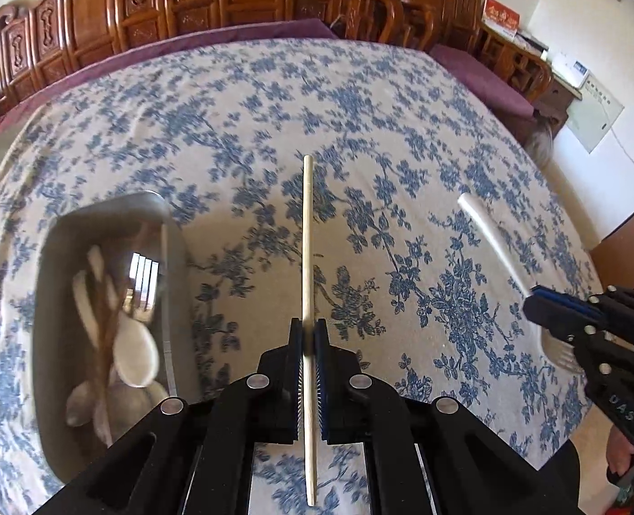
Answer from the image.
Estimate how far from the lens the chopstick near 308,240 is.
Somewhere near 5.8 inches.
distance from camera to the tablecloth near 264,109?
Roughly 12.5 inches.
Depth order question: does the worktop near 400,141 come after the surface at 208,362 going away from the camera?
Yep
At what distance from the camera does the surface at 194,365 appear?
It's roughly 6.6 inches from the lens.
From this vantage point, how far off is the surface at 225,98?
It's about 12.8 inches away.
